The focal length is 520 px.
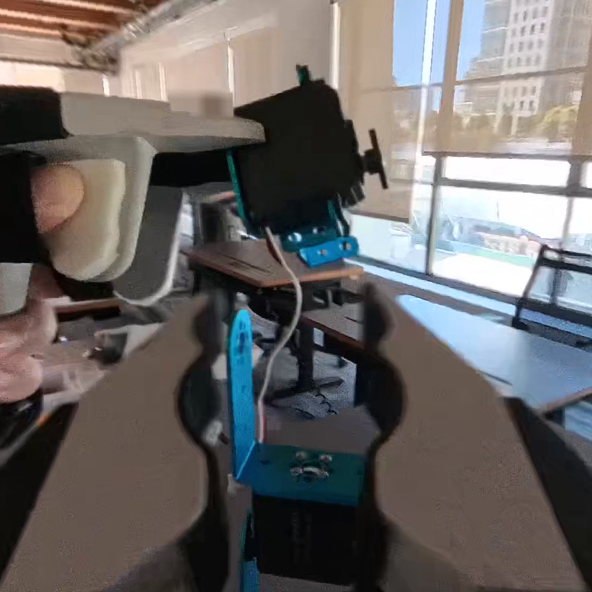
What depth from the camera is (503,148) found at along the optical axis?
4042 millimetres

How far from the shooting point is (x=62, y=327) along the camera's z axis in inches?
93.43

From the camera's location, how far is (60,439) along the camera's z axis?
0.275ft

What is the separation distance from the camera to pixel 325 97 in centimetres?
18.2

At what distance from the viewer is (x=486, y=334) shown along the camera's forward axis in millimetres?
2304

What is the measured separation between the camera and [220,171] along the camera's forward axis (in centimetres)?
20.7
